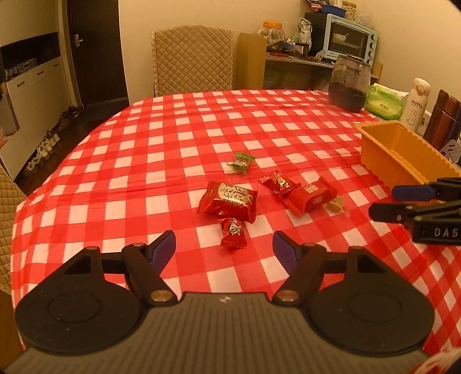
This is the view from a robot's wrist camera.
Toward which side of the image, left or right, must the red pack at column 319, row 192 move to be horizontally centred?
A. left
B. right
A. left
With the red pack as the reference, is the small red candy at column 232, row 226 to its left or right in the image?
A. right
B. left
B. left
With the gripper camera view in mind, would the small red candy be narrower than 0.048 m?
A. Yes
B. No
A. Yes
